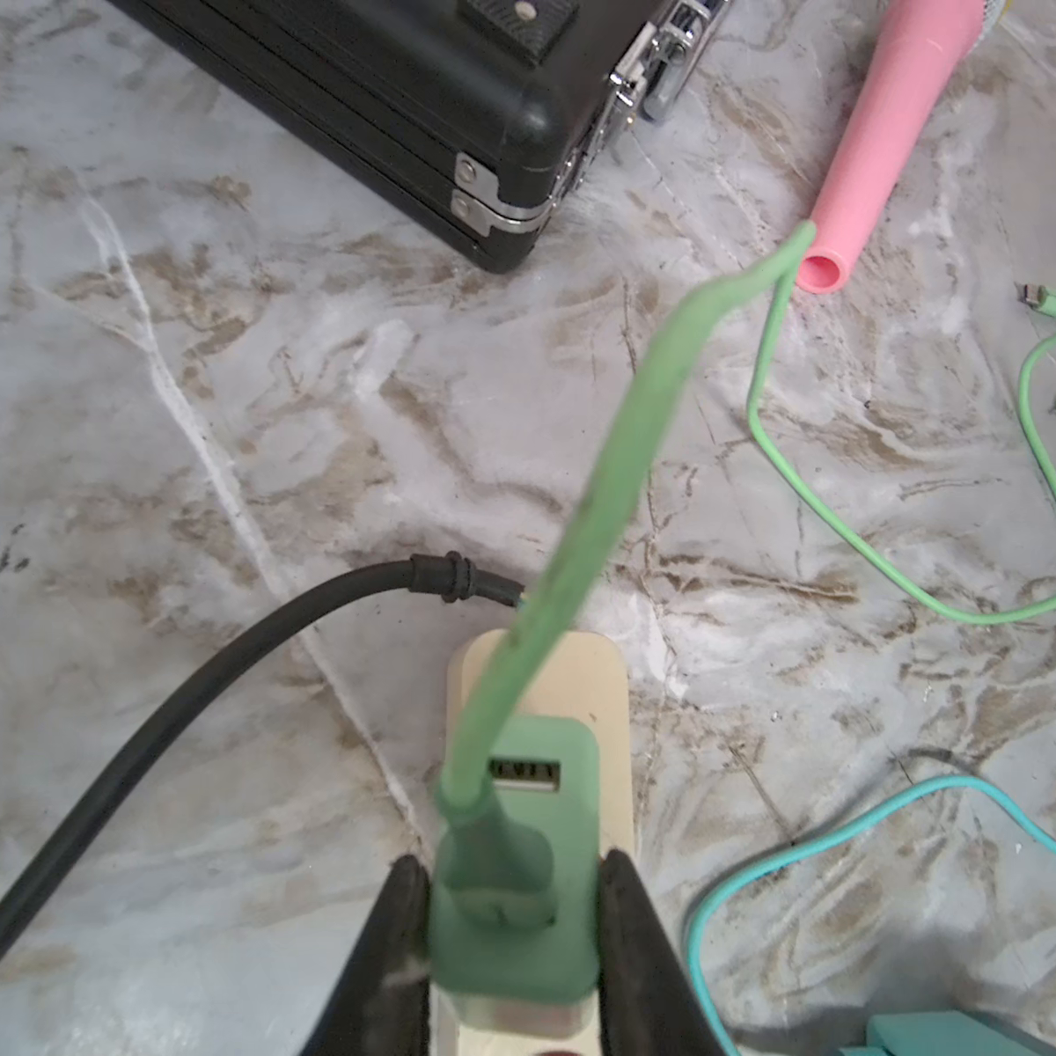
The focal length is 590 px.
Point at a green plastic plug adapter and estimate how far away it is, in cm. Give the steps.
Location: (502, 955)
Edges: (436, 868), (597, 868)
Size in pixels = 597 − 436 = 161 px
Actual size ≈ 2.1 cm
Distance from the camera = focal length × actual size / size in pixels = 590 × 2.1 / 161 = 7.7 cm
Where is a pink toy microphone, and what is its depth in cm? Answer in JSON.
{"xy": [849, 200], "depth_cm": 22.4}
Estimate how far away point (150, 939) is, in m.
0.147
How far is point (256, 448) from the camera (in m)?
0.177
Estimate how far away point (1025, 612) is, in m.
0.231
